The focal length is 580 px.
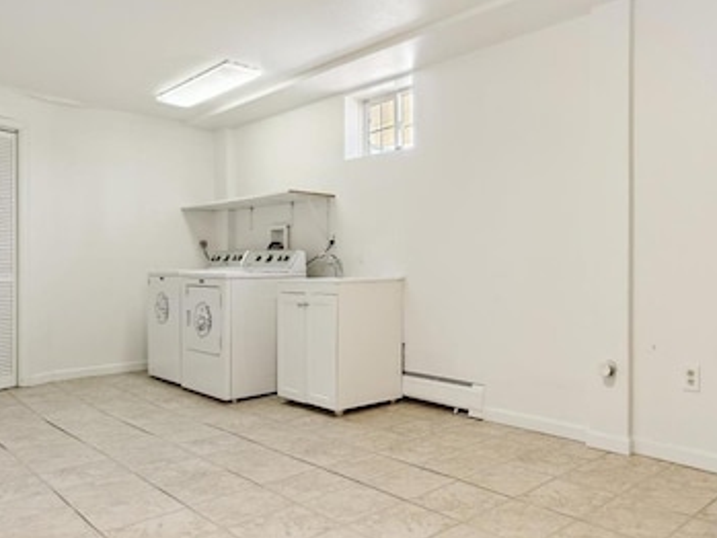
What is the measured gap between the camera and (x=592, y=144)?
3.04 metres

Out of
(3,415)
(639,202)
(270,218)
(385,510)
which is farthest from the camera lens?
(270,218)

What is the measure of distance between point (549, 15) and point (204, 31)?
212cm

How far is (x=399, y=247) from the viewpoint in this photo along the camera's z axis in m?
4.39

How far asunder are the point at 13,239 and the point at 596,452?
4.95m

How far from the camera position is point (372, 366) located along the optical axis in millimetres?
4150

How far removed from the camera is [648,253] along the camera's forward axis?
9.17ft

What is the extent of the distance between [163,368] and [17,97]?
2498mm

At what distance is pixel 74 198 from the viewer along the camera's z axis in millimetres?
5850

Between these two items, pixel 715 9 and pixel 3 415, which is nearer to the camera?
pixel 715 9

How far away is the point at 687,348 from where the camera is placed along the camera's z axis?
8.64ft

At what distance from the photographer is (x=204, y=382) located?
15.7 feet

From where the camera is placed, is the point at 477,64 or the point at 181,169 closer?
the point at 477,64

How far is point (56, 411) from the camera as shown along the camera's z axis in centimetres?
450

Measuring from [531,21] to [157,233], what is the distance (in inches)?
171

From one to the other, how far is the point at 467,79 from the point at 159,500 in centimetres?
299

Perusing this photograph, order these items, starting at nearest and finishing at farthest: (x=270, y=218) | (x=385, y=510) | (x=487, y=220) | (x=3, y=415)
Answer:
(x=385, y=510) < (x=487, y=220) < (x=3, y=415) < (x=270, y=218)

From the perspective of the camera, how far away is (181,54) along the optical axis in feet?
14.3

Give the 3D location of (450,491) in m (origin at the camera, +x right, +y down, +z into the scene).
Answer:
(0.42, 0.99, 2.52)

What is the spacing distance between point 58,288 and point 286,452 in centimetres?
344

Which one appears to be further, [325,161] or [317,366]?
[325,161]

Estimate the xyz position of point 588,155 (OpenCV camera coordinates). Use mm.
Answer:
(1294, -642, 3089)

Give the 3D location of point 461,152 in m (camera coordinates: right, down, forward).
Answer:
(0.71, -0.78, 3.89)
